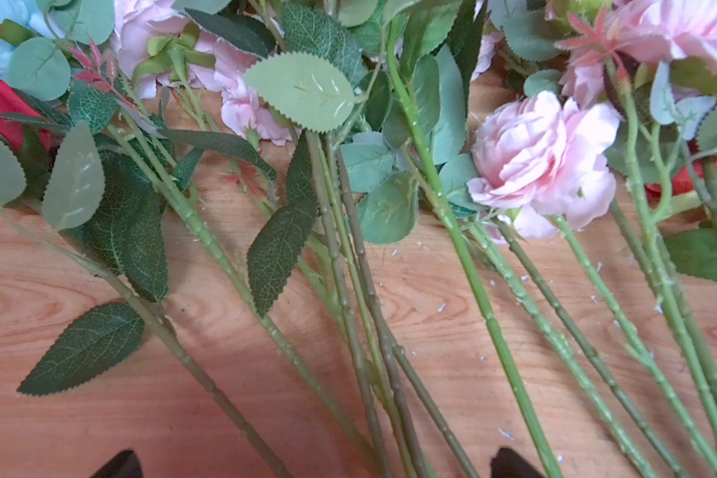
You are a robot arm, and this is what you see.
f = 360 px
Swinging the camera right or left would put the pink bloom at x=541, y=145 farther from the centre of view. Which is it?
left
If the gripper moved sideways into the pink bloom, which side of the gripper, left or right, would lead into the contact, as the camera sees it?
right
